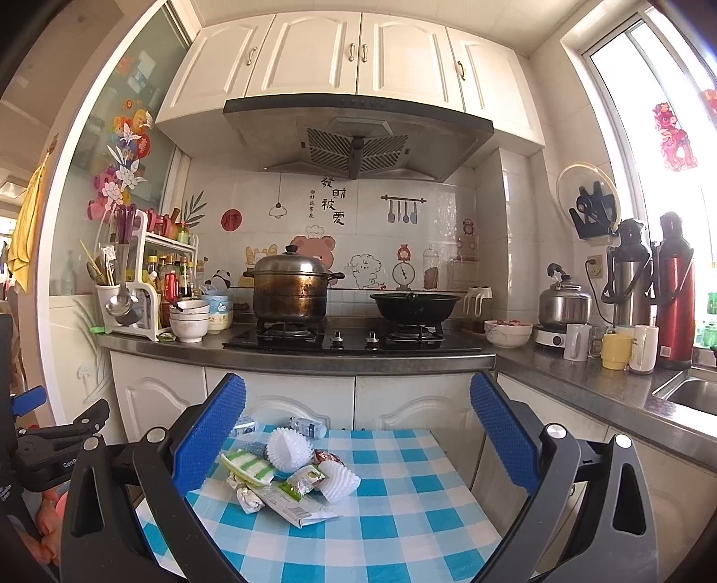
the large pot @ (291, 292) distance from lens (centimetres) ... 82.2
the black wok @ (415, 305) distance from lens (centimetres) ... 84.0
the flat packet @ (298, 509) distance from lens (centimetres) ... 32.5
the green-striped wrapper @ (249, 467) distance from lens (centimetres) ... 38.0
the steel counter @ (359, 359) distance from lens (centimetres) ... 65.9
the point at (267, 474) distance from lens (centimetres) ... 39.4
